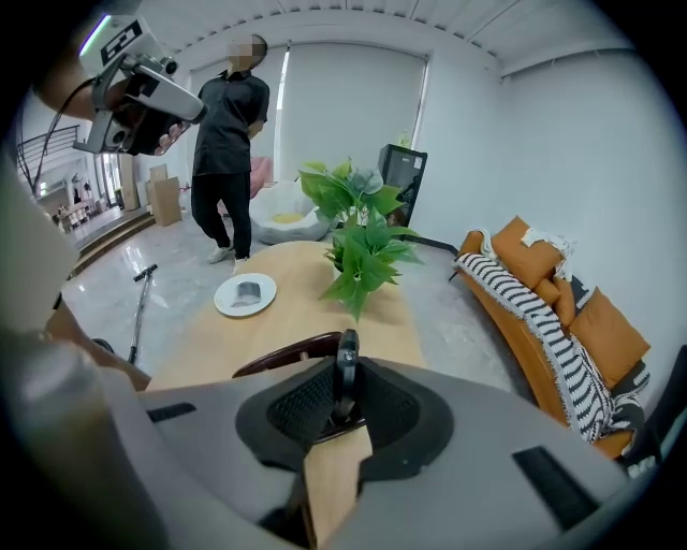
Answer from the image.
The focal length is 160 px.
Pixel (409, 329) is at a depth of 35.9 centimeters.
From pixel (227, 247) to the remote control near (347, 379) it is 163.0 centimeters.
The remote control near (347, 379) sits 9.4 centimeters from the camera.
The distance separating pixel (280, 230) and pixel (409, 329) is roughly 142.4 centimeters.
